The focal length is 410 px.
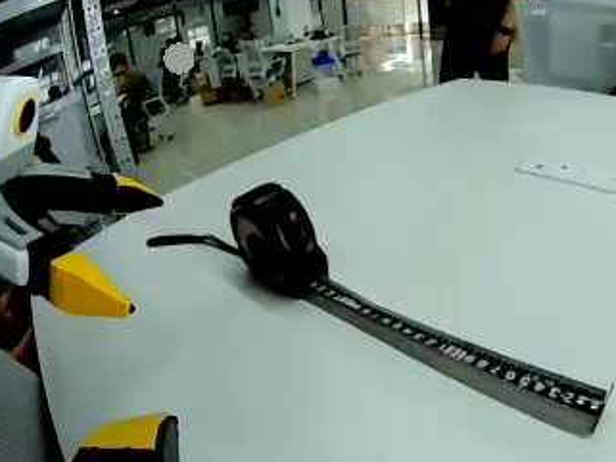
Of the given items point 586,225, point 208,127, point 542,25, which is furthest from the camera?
point 208,127

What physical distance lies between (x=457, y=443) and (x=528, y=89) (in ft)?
2.92

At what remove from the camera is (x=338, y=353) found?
0.899 ft

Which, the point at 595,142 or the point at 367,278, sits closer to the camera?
the point at 367,278

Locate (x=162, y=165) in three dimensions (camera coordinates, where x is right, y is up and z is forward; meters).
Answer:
(-1.356, 0.570, 3.524)

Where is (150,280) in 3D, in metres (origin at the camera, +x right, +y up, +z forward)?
(-0.178, -0.054, 0.429)

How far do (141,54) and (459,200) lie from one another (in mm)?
6297

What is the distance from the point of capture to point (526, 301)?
0.27 metres

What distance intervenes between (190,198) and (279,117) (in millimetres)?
3495

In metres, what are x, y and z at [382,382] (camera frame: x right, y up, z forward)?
(0.044, -0.097, 0.243)

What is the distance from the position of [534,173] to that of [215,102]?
5.34 meters

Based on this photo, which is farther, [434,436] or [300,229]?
[300,229]

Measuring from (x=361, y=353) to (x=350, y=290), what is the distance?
0.07 meters

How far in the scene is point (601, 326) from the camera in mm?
222

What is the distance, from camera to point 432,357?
0.24 meters

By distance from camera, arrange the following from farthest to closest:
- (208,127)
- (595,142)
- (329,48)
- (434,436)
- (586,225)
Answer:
(329,48) → (208,127) → (595,142) → (586,225) → (434,436)

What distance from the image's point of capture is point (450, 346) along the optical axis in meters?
0.24

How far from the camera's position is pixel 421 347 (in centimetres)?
24.9

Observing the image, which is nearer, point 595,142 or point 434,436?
point 434,436

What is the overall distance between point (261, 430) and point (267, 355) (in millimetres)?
66

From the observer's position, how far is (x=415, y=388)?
23.1 cm

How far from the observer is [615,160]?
428 mm

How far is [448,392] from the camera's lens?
0.22m
